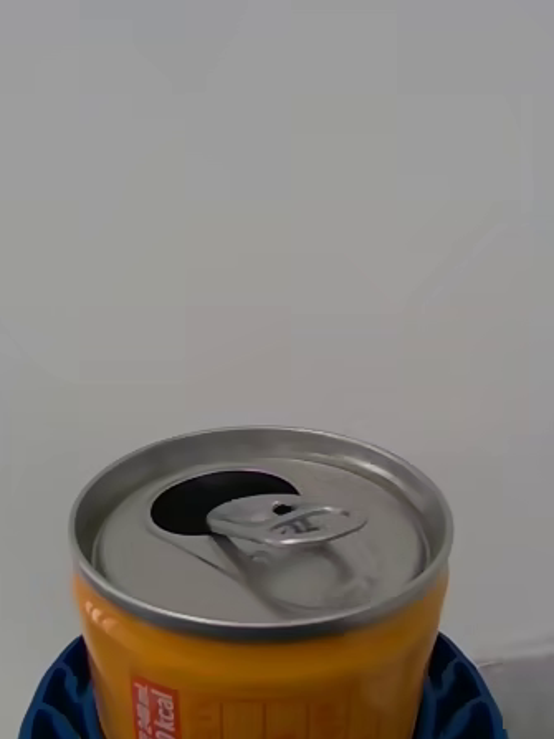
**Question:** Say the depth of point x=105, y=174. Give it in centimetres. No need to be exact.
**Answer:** 32 cm.

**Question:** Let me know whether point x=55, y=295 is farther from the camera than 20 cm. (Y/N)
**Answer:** Y.

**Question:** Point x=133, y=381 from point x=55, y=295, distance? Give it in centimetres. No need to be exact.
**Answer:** 6 cm.

